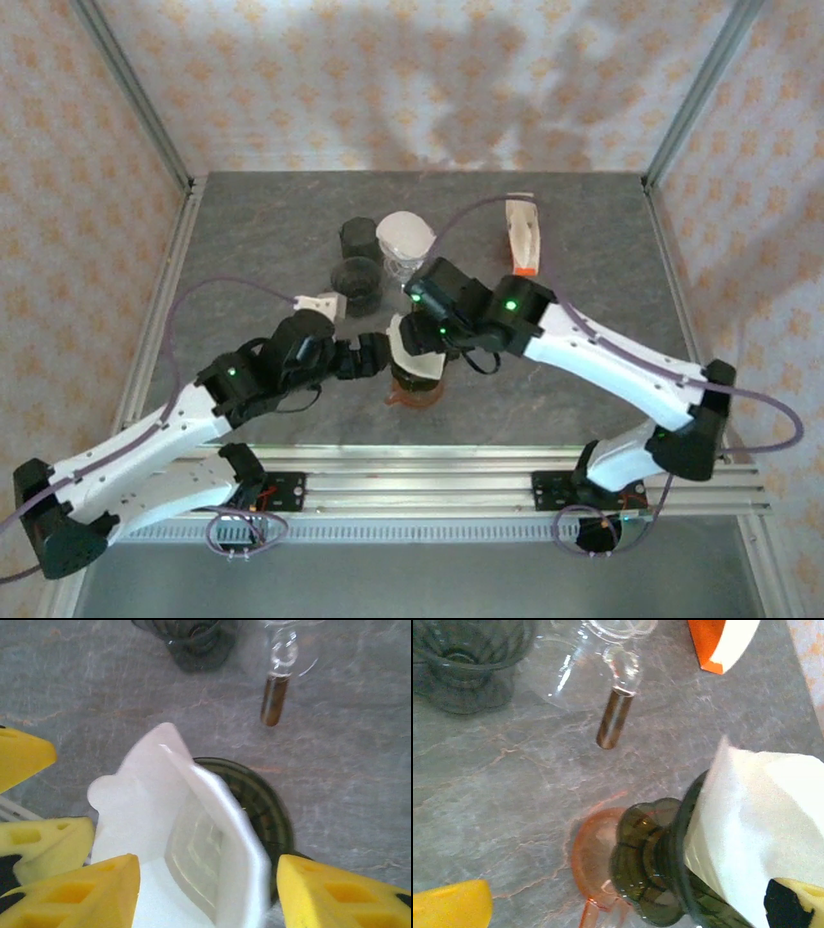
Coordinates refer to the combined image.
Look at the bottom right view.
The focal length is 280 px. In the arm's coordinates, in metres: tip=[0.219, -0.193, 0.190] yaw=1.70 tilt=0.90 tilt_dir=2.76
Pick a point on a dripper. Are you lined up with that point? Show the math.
Dripper: at (648, 867)
Spot straight below the gripper: (520, 883)
Error right in the image ≈ 0.072 m
Error up in the image ≈ 0.012 m
Image right, in the arm's axes = (cos(yaw), sin(yaw)) = (cos(1.70), sin(1.70)) = (-0.129, 0.992)
Image up, in the arm's axes = (-sin(yaw), cos(yaw)) = (-0.992, -0.129)
Move = error right × image right + error up × image up = 0.072 × (-0.129, 0.992) + 0.012 × (-0.992, -0.129) = (-0.021, 0.070) m
Goal = tip + move = (0.219, -0.193) + (-0.021, 0.070) = (0.198, -0.123) m
Distance to move = √((-0.021)² + 0.070²) = 0.073 m
Lined up (within 0.02 m)? 0.073 ≥ 0.02, so no
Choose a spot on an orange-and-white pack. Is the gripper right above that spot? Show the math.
Orange-and-white pack: at (722, 641)
Spot straight below the gripper: (520, 883)
Error right in the image ≈ 0.240 m
Error up in the image ≈ 0.334 m
Image right, in the arm's axes = (cos(yaw), sin(yaw)) = (cos(1.70), sin(1.70)) = (-0.129, 0.992)
Image up, in the arm's axes = (-sin(yaw), cos(yaw)) = (-0.992, -0.129)
Move = error right × image right + error up × image up = 0.240 × (-0.129, 0.992) + 0.334 × (-0.992, -0.129) = (-0.362, 0.195) m
Goal = tip + move = (0.219, -0.193) + (-0.362, 0.195) = (-0.143, 0.002) m
Distance to move = √((-0.362)² + 0.195²) = 0.411 m
Lined up (within 0.02 m)? 0.411 ≥ 0.02, so no
